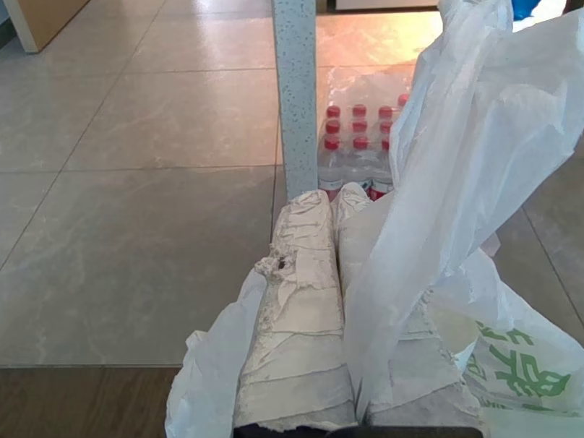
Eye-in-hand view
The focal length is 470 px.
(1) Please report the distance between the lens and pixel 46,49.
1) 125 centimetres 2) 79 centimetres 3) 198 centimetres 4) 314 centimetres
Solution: 3
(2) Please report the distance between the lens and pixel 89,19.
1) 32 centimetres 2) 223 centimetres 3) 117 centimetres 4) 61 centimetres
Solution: 2
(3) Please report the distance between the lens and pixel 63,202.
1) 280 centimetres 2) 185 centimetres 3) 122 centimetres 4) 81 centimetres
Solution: 3
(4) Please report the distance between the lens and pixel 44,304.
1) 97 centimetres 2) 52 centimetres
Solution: 1
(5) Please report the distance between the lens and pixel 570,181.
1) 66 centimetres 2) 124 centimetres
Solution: 2
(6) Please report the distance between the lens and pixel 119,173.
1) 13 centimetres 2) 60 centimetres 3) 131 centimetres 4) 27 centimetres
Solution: 3
